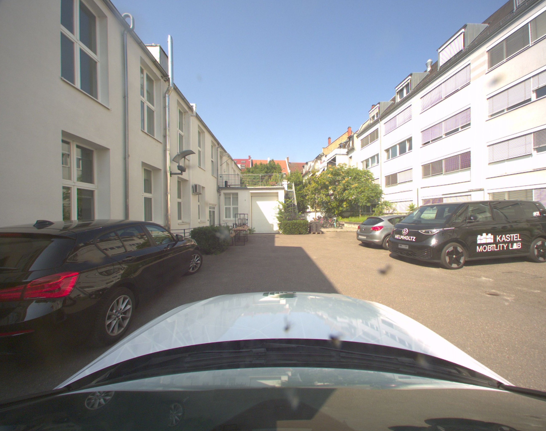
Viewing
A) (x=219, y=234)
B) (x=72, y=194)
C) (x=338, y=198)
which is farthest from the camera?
(x=338, y=198)

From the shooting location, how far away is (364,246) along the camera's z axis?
9716 millimetres

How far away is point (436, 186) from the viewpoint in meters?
17.1

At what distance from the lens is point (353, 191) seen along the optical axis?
22083 millimetres

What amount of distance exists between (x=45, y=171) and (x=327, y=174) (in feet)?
78.6

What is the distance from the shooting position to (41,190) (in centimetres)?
434

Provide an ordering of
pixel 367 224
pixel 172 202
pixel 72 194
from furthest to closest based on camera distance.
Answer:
1. pixel 172 202
2. pixel 367 224
3. pixel 72 194

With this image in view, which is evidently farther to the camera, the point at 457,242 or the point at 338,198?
the point at 338,198

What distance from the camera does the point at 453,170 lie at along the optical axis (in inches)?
746

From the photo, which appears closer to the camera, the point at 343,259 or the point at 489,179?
the point at 343,259

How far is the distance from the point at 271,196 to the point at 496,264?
14.7 meters

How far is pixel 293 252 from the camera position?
792 centimetres

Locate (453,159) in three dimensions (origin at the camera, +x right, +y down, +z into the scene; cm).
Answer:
(1627, -500, 1885)

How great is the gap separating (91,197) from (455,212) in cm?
1070

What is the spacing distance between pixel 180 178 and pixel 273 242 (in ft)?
20.0

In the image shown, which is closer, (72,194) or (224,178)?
(72,194)

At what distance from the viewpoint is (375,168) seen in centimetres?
2559

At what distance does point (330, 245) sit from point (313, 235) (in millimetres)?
5377

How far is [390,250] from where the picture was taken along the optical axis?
692cm

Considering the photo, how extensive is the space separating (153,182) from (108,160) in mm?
2781

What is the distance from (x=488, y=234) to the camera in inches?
228

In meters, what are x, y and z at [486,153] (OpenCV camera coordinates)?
(13.79, -3.94, 13.44)

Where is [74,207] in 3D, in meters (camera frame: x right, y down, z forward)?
(-5.38, -0.17, 5.44)
